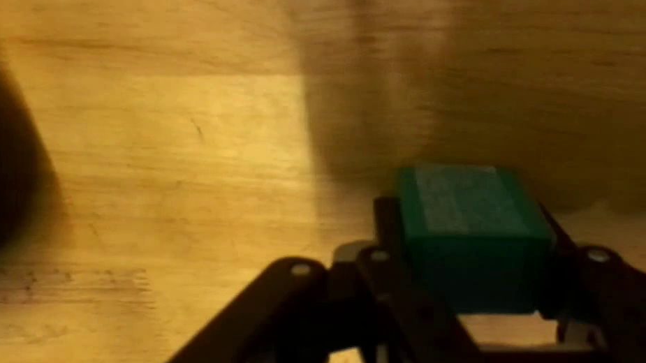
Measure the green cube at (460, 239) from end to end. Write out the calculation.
True span ≈ 4.0 cm
Endpoints: (404, 239), (554, 239)
Span in the image = 554 − 404 = 150 px
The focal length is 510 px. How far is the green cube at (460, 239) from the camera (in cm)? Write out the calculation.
Distance from the camera = focal length × true span ÷ span in the image = 510 × 4.0 ÷ 150 = 13.6 cm
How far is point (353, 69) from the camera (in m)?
0.166
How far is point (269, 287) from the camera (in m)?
0.110
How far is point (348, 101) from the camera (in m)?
0.171
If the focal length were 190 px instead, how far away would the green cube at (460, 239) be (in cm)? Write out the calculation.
Distance from the camera = focal length × true span ÷ span in the image = 190 × 4.0 ÷ 150 = 5.1 cm
